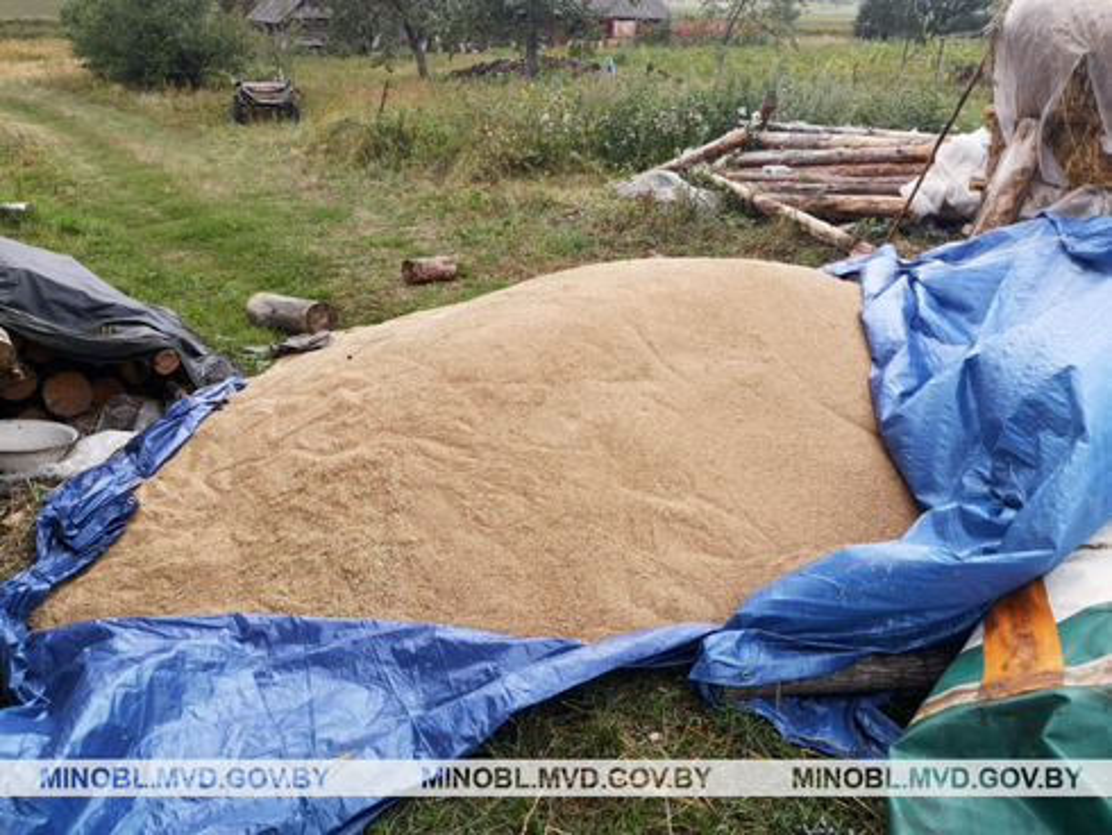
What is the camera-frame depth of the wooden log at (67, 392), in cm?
412.9
